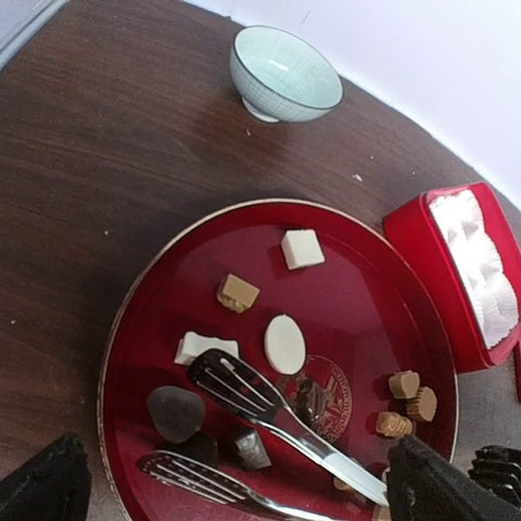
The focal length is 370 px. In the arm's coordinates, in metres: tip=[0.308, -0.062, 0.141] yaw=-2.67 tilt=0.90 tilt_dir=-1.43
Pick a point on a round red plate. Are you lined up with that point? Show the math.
Round red plate: pixel (361, 308)
Where the gripper would land, going straight down: (161, 438)
Offset right in the picture ~ 0.165 m
Offset up in the picture ~ 0.102 m
Picture right, in the arm's axes = (cos(yaw), sin(yaw)) = (cos(-2.67), sin(-2.67)) = (-0.891, -0.454)
Picture up, in the arm's axes = (-sin(yaw), cos(yaw)) = (0.454, -0.891)
Move = offset right * picture right + offset up * picture up = 0.165 * (-0.891, -0.454) + 0.102 * (0.454, -0.891) = (-0.101, -0.166) m
Goal = tip + move = (0.308, -0.062) + (-0.101, -0.166) = (0.207, -0.228) m
Distance to move = sqrt((-0.101)**2 + (-0.166)**2) = 0.194 m
Lined up (within 0.02 m)? 0.194 >= 0.02, so no
